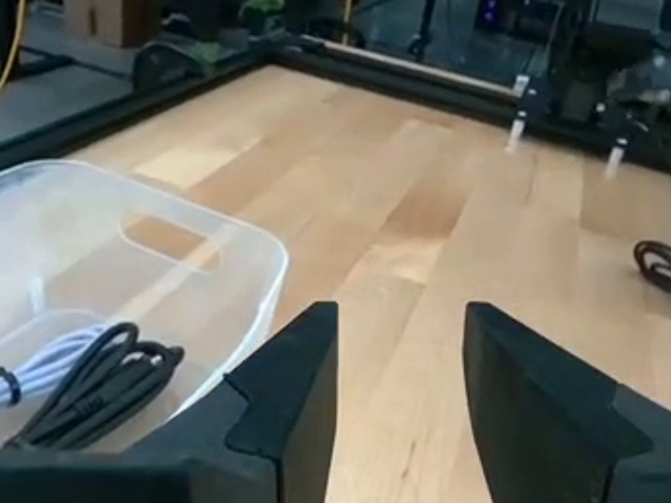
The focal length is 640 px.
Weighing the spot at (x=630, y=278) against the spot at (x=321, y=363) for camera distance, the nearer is the spot at (x=321, y=363).
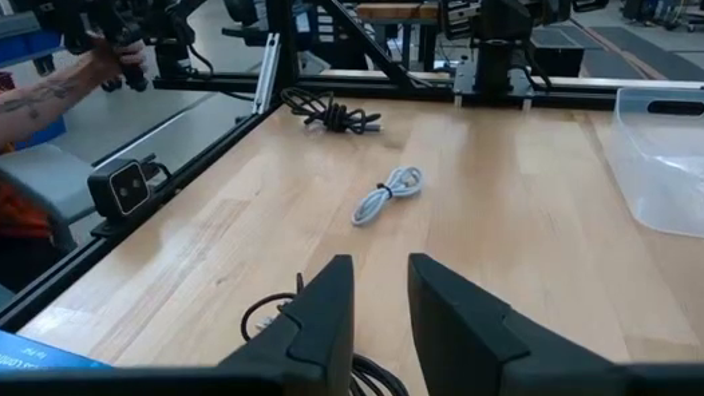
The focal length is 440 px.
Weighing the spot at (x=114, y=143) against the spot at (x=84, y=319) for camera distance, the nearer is the spot at (x=84, y=319).
